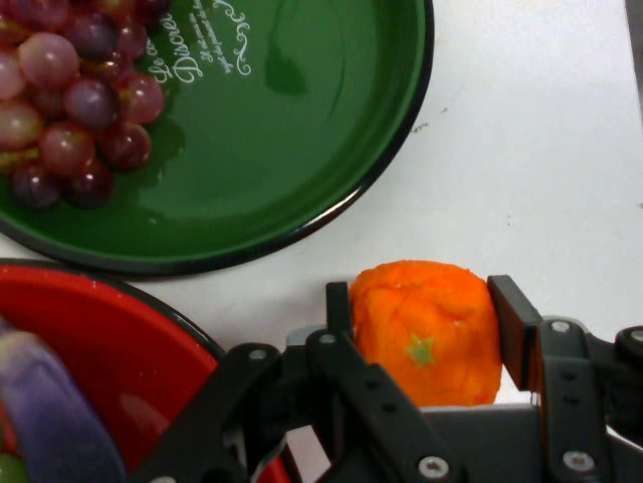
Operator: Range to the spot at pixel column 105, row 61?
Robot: 0.25 metres
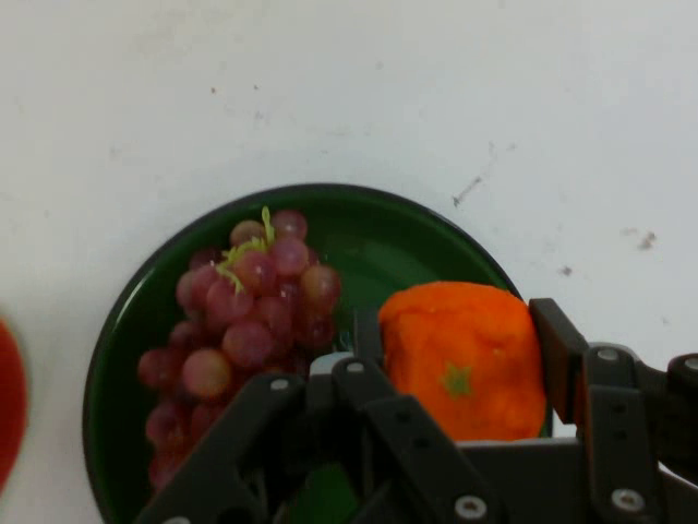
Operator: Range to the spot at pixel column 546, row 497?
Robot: 0.10 metres
